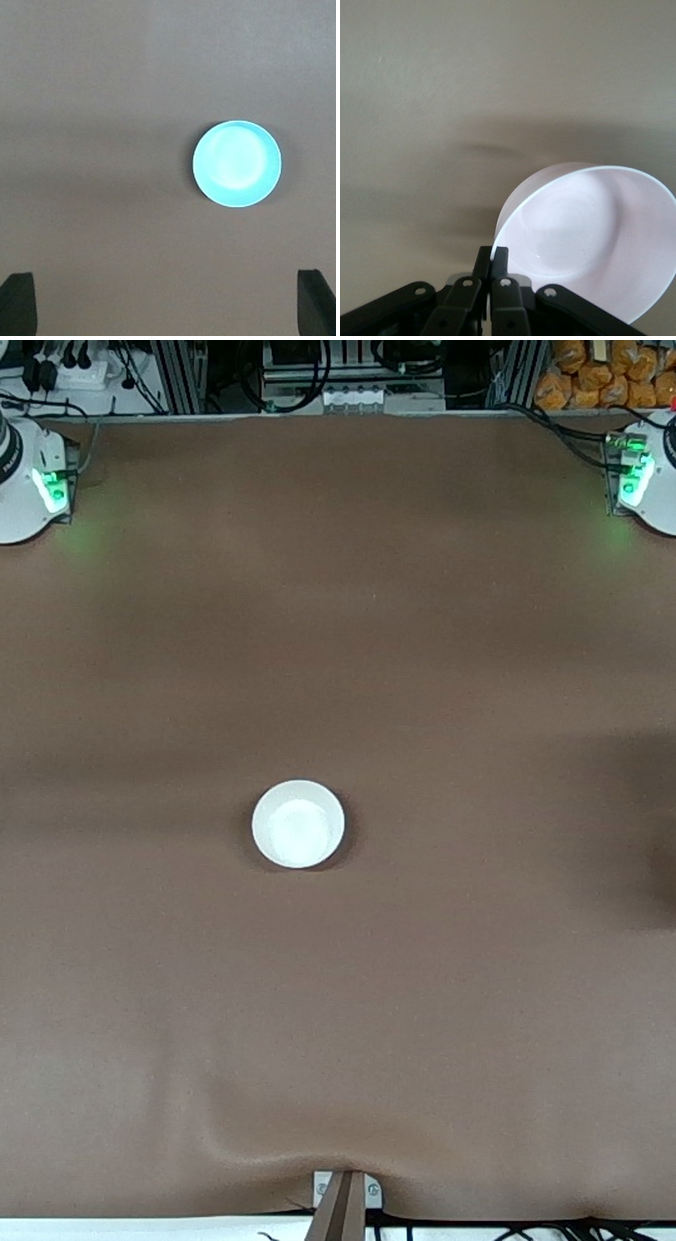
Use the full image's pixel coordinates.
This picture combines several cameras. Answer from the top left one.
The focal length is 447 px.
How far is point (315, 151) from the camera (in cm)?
63.9
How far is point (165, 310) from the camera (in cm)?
66.6
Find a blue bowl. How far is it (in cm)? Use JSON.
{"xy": [238, 162], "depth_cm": 63.2}
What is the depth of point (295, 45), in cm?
62.5
